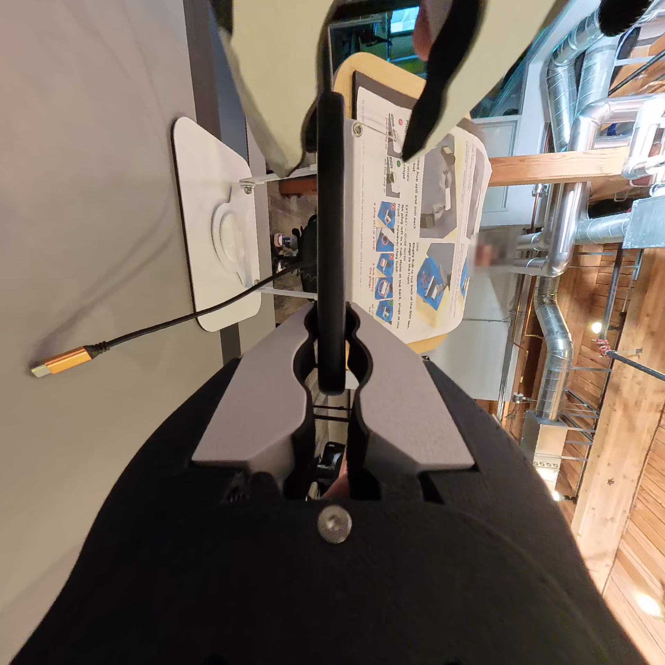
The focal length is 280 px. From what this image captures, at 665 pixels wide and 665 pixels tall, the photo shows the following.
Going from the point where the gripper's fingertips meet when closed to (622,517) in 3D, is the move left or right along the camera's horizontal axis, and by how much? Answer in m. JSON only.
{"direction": "right", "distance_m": 2.878}

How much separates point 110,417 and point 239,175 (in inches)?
13.22

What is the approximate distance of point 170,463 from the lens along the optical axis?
0.206 ft

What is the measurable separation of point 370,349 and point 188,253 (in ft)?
0.900

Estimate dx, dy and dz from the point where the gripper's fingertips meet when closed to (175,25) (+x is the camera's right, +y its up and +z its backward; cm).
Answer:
(-15.3, 28.3, -11.9)

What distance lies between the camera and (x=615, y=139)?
7.683 ft

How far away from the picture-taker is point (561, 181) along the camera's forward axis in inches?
86.89

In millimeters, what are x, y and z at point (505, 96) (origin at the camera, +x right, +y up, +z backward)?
(2224, 3030, -3587)

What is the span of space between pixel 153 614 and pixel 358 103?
358mm

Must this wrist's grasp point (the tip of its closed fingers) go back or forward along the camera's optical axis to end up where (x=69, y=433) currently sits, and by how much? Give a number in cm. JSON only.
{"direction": "forward", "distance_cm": 4.0}

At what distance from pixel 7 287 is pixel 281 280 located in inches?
101.91

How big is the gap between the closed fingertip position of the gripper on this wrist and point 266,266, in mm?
382

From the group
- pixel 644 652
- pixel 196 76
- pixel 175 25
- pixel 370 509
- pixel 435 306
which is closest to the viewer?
pixel 370 509

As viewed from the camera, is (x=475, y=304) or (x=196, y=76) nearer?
(x=196, y=76)

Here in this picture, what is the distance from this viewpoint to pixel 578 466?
136.28 inches

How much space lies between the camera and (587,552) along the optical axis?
2.934m

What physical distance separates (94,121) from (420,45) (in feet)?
0.754

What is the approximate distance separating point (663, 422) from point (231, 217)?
12.560ft

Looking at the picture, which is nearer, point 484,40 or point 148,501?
point 148,501

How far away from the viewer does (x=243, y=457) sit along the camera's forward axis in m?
0.064

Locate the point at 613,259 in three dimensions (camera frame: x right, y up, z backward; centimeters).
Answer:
(307.5, 79.8, -305.3)

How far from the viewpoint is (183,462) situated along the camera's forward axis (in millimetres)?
63

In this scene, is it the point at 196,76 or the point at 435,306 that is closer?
the point at 196,76

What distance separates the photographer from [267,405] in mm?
77

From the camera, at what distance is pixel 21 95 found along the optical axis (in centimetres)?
16.1

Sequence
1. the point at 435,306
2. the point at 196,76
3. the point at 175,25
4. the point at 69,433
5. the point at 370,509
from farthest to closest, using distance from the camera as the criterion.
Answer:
the point at 435,306 → the point at 196,76 → the point at 175,25 → the point at 69,433 → the point at 370,509

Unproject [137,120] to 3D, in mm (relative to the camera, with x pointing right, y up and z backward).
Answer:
(-164, 178, -235)
